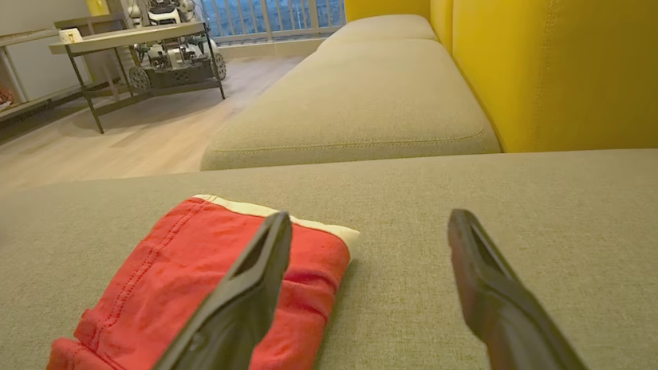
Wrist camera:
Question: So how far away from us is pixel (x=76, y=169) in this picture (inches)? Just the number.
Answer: 68.4

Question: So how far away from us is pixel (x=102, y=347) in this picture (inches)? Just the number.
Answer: 9.4

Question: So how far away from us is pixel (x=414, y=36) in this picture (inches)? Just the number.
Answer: 67.3

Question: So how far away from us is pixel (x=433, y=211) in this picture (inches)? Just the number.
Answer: 14.1

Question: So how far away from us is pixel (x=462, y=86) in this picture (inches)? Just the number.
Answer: 35.6

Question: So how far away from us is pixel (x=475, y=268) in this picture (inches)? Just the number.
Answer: 3.2

